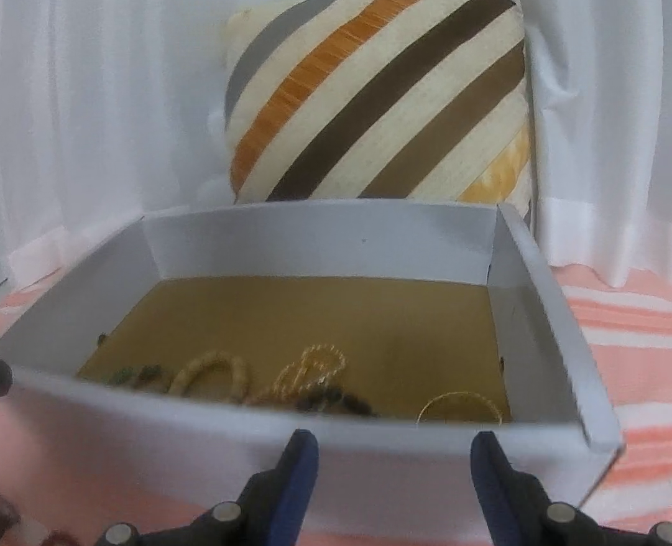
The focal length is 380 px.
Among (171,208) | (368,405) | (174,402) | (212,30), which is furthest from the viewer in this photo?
(171,208)

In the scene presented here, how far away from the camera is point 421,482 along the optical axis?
0.14 meters

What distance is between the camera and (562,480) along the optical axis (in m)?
0.13

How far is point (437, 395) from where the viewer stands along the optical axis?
278mm

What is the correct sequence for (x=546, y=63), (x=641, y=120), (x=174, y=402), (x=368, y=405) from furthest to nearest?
1. (x=546, y=63)
2. (x=641, y=120)
3. (x=368, y=405)
4. (x=174, y=402)

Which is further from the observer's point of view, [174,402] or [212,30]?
[212,30]

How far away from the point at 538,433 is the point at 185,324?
376mm

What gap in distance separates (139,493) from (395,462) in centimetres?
20.6

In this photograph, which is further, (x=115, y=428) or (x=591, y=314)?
(x=591, y=314)

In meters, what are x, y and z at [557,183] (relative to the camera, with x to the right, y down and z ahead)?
(0.264, -0.121, 0.404)

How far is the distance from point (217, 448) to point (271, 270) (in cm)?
32.7

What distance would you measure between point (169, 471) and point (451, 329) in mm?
273

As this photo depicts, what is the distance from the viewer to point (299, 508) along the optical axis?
8.7cm

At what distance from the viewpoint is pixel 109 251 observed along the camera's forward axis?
1.378ft

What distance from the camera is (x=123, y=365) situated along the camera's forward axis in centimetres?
35.2

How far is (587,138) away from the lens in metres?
0.38

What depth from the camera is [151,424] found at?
165 millimetres

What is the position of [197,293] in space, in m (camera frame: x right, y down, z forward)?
(-0.176, 0.021, 0.464)

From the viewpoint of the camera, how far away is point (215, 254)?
1.581ft

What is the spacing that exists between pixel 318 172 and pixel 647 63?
1.324ft

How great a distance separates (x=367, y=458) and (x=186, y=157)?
1.642ft

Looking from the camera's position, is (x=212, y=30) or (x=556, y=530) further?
(x=212, y=30)

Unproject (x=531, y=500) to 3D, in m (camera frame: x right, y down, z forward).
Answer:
(0.044, 0.051, 0.067)
